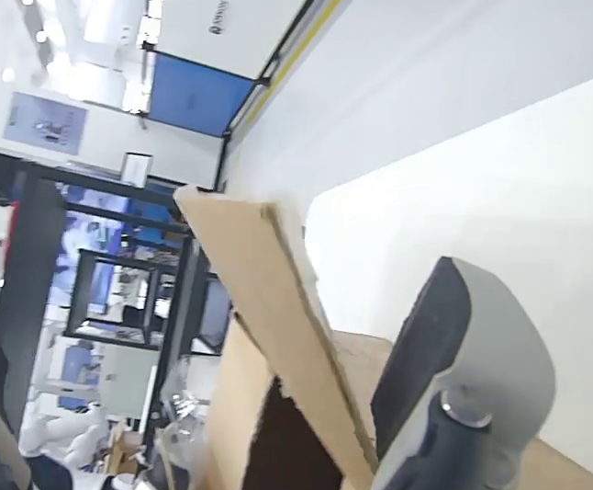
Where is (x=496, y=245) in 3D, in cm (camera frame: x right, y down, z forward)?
(15.0, 0.2, 36.2)

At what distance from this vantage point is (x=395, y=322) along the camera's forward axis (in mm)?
465

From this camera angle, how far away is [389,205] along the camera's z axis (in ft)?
1.733

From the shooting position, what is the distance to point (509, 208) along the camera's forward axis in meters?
0.359

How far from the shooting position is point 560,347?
0.970ft

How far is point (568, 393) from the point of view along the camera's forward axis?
0.930 feet

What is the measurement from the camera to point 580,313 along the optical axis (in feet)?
0.946

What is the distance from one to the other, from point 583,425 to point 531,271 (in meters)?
0.100

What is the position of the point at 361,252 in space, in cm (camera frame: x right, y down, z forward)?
(7.6, 1.4, 56.4)

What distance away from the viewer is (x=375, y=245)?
0.535 meters

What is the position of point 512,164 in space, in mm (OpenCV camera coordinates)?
(164, -60, 364)

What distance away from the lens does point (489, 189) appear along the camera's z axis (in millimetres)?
382

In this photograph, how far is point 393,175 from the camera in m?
0.537
